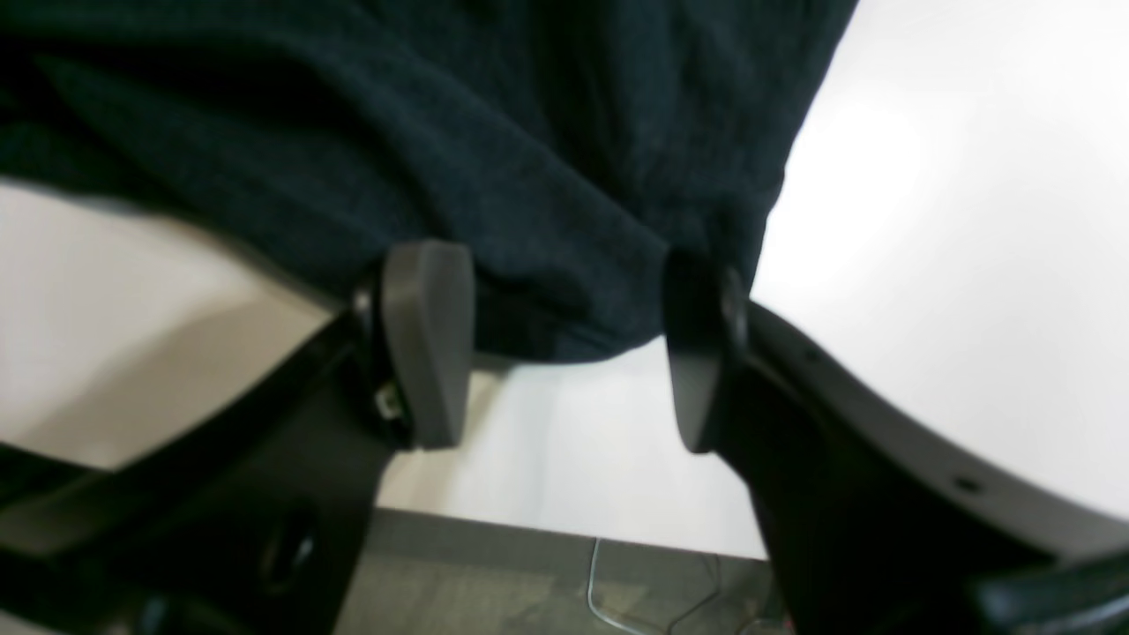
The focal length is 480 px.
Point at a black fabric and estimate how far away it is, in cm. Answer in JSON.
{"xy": [558, 133], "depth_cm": 14.3}
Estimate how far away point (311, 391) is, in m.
0.070
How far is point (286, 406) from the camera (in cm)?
6.6
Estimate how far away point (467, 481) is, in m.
0.159
